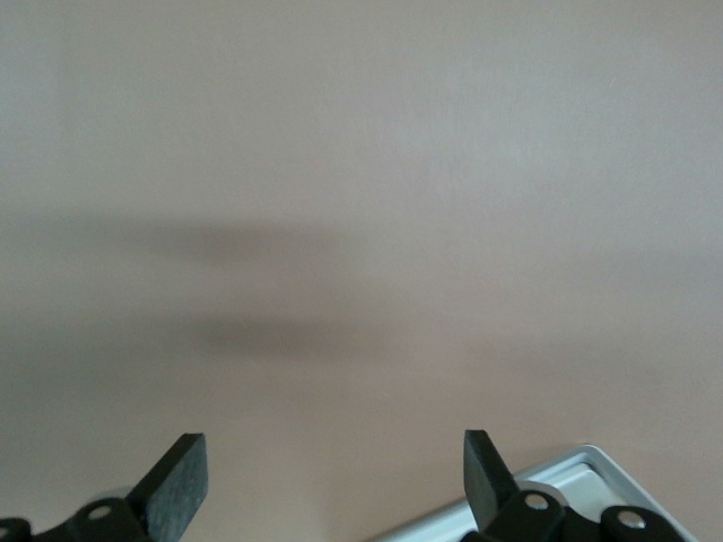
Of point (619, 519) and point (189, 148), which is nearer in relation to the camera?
point (619, 519)

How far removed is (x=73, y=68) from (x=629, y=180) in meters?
0.447

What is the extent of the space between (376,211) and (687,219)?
0.272 metres

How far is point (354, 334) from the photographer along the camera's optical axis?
38.1cm

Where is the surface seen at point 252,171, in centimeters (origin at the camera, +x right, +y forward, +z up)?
(-8.9, 34.5, 8.3)

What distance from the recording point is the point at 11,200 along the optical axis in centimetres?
33.7

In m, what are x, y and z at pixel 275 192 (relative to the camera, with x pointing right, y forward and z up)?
(-0.072, 0.350, 0.067)

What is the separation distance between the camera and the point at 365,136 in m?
0.345

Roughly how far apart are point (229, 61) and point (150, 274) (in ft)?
0.588

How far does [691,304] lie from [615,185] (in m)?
0.138

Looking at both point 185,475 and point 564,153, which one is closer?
point 185,475

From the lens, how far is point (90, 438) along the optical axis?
0.387 meters

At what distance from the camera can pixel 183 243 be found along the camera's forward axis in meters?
0.354

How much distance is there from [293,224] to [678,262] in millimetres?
340

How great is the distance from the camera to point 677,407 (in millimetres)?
422

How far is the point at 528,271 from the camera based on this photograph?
1.243ft

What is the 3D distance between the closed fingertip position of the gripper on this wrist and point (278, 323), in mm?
221

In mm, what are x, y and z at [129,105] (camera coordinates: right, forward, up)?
(-178, 328, 129)

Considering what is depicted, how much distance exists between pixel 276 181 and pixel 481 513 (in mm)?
285

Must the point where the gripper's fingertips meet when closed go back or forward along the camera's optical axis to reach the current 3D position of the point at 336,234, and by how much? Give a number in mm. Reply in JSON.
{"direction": "forward", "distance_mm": 196}

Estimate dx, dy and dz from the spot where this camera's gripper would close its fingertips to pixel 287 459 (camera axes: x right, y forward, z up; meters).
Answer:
(-0.062, 0.241, -0.108)

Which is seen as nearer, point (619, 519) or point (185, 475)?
point (619, 519)

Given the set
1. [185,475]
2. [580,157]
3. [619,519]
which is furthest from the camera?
[580,157]

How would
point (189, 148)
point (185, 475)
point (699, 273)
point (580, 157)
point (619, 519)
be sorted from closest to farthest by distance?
point (619, 519) < point (185, 475) < point (189, 148) < point (580, 157) < point (699, 273)

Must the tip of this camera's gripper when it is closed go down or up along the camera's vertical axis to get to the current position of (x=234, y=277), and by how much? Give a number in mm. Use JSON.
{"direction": "up", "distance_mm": 61}

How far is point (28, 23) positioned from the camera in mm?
311

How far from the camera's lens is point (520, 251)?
0.375 meters
